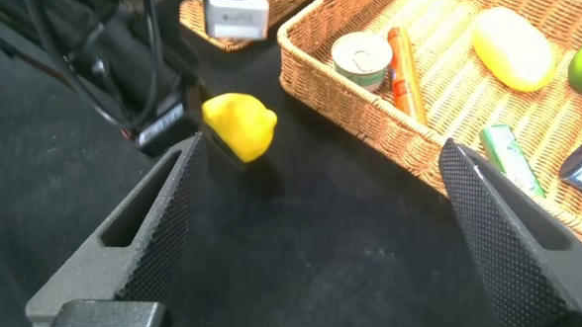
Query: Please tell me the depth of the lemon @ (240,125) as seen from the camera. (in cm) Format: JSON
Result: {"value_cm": 27.6}
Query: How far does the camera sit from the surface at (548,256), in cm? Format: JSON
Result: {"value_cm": 7.5}
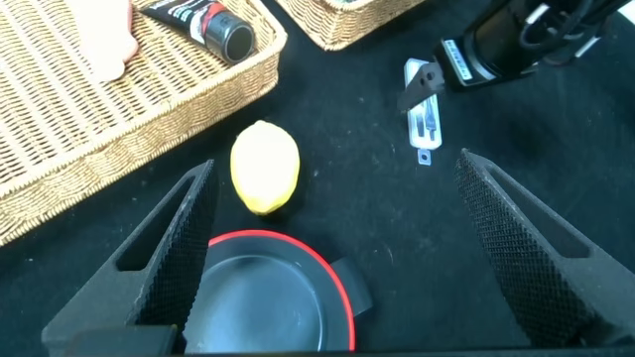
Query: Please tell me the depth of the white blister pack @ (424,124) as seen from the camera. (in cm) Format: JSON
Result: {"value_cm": 39.1}
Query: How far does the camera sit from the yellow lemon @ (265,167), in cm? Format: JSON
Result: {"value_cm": 28.1}
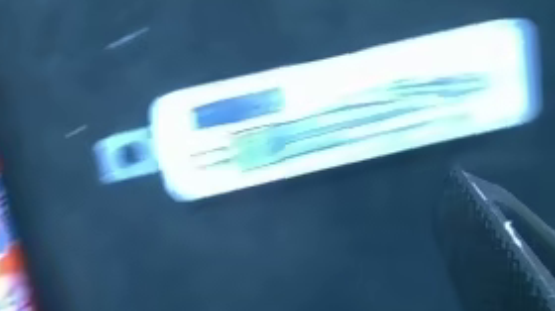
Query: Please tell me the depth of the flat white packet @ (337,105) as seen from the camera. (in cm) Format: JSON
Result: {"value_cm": 22.7}
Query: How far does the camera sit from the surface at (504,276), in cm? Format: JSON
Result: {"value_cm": 10.8}
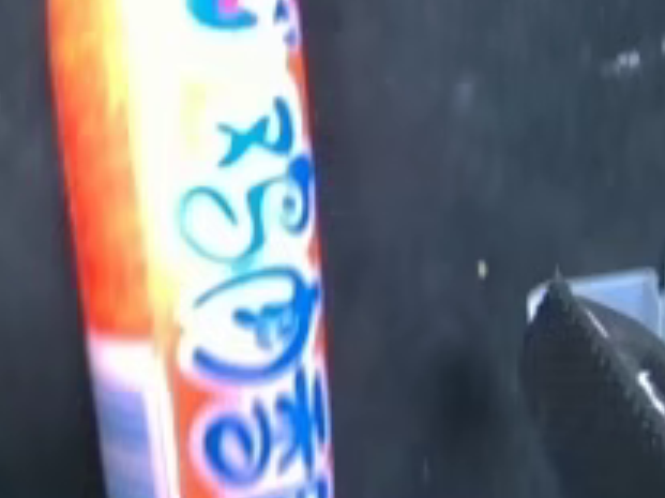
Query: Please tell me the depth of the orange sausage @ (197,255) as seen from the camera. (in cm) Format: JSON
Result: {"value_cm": 11.4}
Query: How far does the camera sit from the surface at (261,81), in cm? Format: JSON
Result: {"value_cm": 11.3}
